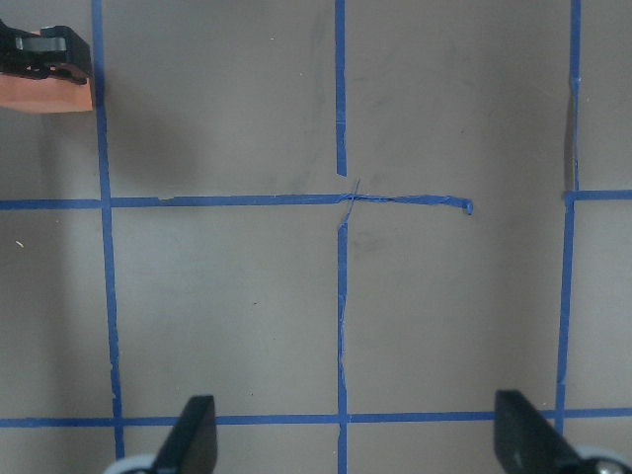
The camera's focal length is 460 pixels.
Pointing the fingers straight at the orange block seen at (44, 96) calls for a shift of 25.7cm to the left and 16.1cm up.
Along the gripper's pointing direction, the orange block seen at (44, 96) lies ahead of the fingertips by 26.3cm.
